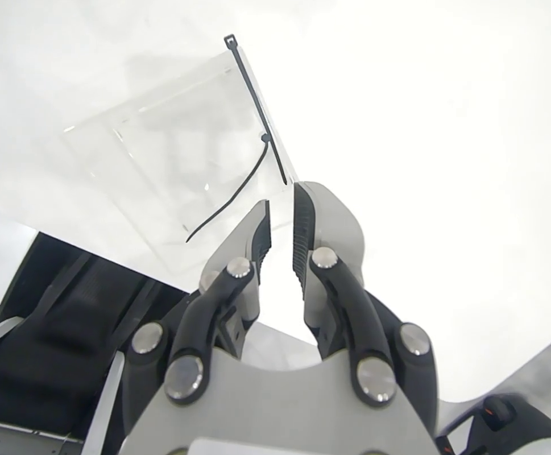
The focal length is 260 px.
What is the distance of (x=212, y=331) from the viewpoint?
72mm

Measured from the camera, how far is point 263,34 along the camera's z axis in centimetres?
13.6

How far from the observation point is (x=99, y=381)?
526mm

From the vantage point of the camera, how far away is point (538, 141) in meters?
0.185

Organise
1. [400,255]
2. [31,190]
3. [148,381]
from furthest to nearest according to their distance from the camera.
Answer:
1. [400,255]
2. [31,190]
3. [148,381]

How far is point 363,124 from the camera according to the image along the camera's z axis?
0.167 m

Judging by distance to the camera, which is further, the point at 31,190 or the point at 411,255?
the point at 411,255

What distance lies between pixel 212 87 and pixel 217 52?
19 millimetres

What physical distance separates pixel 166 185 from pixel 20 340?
526 mm

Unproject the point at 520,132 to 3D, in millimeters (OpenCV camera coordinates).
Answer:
(188, -74, 180)

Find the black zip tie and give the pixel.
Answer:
(252, 95)

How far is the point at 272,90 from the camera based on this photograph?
151 mm

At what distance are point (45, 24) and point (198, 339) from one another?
0.585ft

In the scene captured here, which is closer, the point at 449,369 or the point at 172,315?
the point at 172,315

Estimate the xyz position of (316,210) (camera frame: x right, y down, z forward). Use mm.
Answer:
(15, -7, 94)

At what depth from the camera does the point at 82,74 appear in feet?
0.453

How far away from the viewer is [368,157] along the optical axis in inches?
7.03

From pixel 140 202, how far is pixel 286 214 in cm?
10.4
